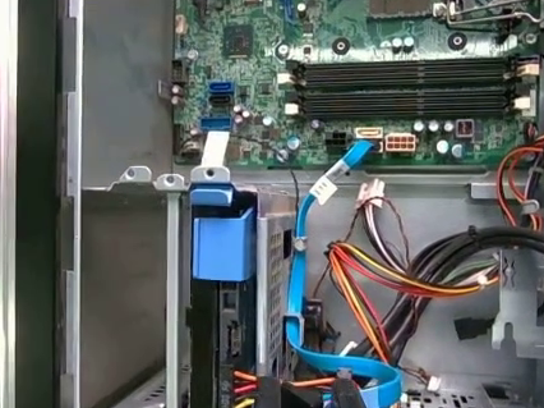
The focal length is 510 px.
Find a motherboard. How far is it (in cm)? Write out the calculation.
Pixel: (344, 15)
Edge pixels: (175, 30), (543, 30)
Span in pixels = 543 − 175 = 368 px
Physical span ≈ 24.1 cm
Depth = focal length × physical span ÷ span in pixels = 510 × 24.1 ÷ 368 = 33.4 cm
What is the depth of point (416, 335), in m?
0.344
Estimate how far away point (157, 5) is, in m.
0.342
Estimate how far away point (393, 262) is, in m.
0.310
